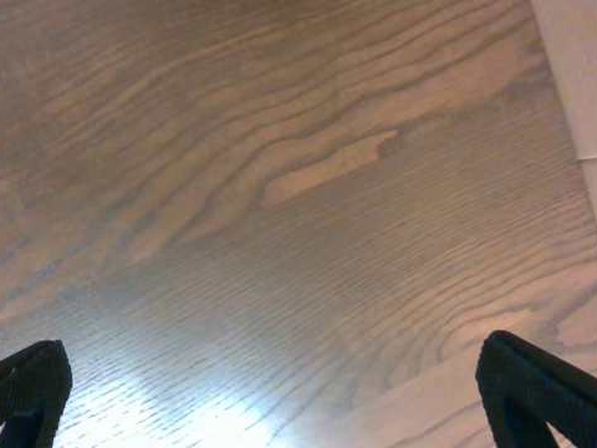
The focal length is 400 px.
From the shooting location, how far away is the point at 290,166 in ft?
1.005

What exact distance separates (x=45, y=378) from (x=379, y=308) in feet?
0.918

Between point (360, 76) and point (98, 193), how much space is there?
0.700 ft

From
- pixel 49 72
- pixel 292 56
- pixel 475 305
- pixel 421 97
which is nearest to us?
pixel 49 72

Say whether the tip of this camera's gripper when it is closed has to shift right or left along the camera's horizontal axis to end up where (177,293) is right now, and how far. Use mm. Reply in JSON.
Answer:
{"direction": "left", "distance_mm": 80}

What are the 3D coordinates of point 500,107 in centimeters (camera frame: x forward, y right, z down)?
(35.1, 16.8, -9.7)

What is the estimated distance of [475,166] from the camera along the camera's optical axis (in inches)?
13.71

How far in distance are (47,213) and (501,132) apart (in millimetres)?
361

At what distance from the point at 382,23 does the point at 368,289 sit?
0.685 feet

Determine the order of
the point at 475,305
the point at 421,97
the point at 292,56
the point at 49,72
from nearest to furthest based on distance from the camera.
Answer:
the point at 49,72, the point at 292,56, the point at 421,97, the point at 475,305

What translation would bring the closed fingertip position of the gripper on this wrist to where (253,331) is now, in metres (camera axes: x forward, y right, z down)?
(0.212, -0.026, 0.048)

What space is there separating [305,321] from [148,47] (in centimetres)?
23.2

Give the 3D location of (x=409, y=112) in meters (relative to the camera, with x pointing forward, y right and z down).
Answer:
(0.330, 0.088, -0.089)

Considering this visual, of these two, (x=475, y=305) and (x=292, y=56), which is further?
(x=475, y=305)

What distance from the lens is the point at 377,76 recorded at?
1.051 ft

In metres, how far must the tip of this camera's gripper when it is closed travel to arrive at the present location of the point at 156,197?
0.216

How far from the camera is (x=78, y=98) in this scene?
0.865ft

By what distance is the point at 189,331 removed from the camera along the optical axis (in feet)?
0.963

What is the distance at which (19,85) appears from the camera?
0.829 feet

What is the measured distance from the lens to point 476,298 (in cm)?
35.7

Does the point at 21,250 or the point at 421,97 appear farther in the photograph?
the point at 421,97

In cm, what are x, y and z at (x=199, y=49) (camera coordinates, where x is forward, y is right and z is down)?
(28.3, -7.1, -12.5)

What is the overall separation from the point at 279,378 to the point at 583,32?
14.13 inches

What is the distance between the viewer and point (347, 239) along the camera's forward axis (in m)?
0.322

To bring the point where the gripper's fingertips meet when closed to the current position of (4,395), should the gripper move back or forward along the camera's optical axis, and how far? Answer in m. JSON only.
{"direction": "back", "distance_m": 0.024}

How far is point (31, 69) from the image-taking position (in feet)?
0.834

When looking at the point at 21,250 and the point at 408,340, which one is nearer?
the point at 21,250
